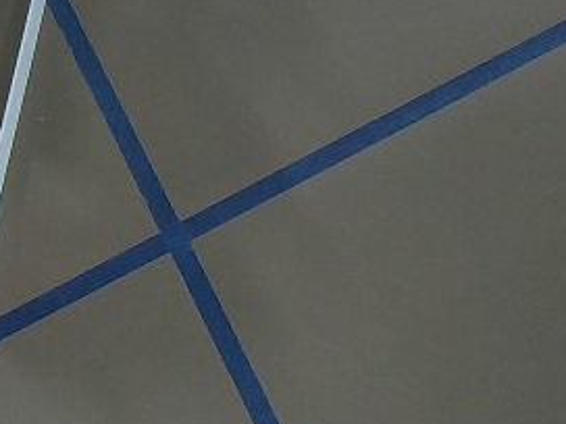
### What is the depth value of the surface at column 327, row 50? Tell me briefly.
The distance between the lens and the surface at column 327, row 50 is 445 millimetres.

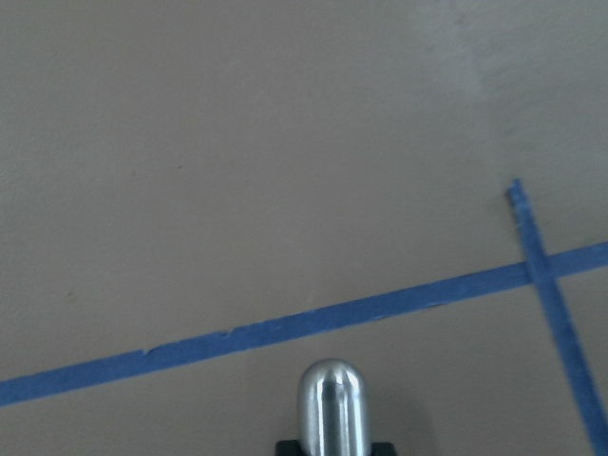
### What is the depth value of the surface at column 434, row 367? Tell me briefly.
The distance between the lens and the surface at column 434, row 367 is 178 millimetres.

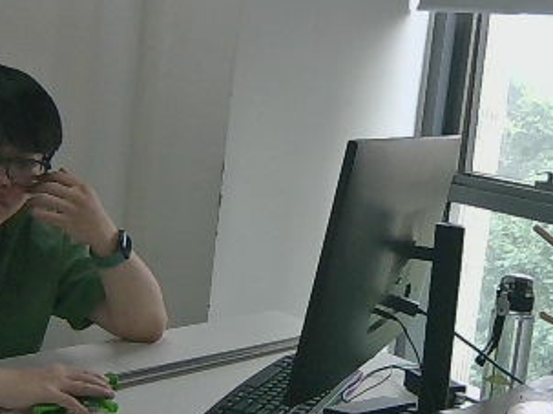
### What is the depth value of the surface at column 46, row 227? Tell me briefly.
The distance between the lens and the surface at column 46, row 227 is 1309 millimetres.

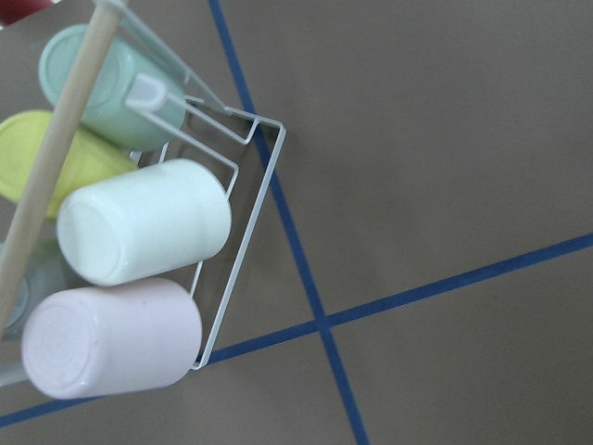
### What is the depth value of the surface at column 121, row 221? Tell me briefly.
The distance between the lens and the surface at column 121, row 221 is 231 millimetres.

